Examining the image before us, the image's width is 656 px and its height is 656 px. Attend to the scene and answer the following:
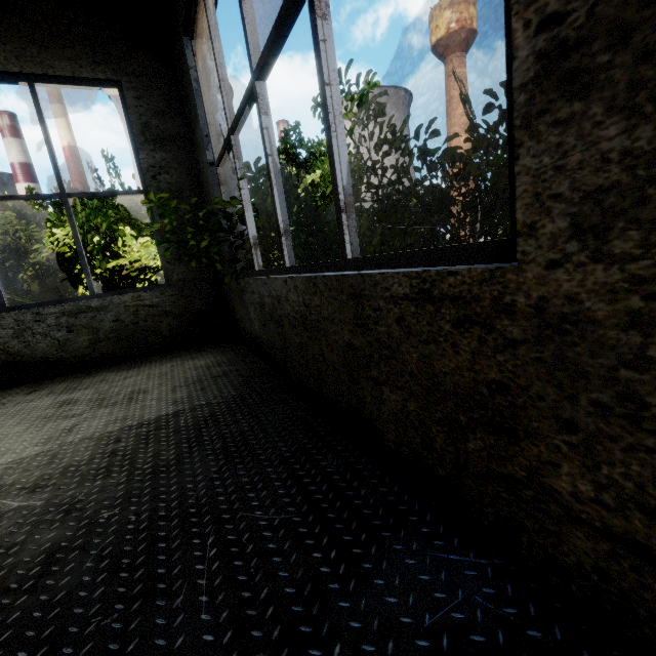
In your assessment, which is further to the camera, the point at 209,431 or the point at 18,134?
the point at 18,134

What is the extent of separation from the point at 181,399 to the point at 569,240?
2893 mm

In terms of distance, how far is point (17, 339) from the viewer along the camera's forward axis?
404 cm

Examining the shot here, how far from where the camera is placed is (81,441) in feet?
7.57

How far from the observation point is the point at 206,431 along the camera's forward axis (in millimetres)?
2184

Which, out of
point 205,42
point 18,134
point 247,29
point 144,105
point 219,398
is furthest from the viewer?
point 18,134

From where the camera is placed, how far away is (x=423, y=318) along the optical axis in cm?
112

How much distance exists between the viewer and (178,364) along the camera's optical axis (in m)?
4.01

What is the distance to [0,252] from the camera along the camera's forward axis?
8.28 m

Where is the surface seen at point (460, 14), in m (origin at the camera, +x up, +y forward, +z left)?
(49.43, 51.78, -20.96)

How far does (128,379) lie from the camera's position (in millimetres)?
3670

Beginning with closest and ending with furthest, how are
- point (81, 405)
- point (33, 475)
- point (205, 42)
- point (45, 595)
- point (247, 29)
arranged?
point (45, 595) < point (33, 475) < point (247, 29) < point (81, 405) < point (205, 42)

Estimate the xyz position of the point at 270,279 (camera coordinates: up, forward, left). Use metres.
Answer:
(0.39, 2.64, 0.47)

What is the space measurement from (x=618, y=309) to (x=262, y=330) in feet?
9.48

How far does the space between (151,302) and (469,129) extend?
5033mm

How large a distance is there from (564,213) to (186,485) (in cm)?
185

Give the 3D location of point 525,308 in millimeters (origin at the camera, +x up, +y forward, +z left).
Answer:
(48, 788, -474)

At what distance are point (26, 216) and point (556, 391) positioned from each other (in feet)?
37.2

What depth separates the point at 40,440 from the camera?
2.43m

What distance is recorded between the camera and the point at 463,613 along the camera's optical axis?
35.5 inches

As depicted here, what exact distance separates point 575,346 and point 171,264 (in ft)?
16.1

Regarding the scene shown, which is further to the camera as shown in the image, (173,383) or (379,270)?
(173,383)
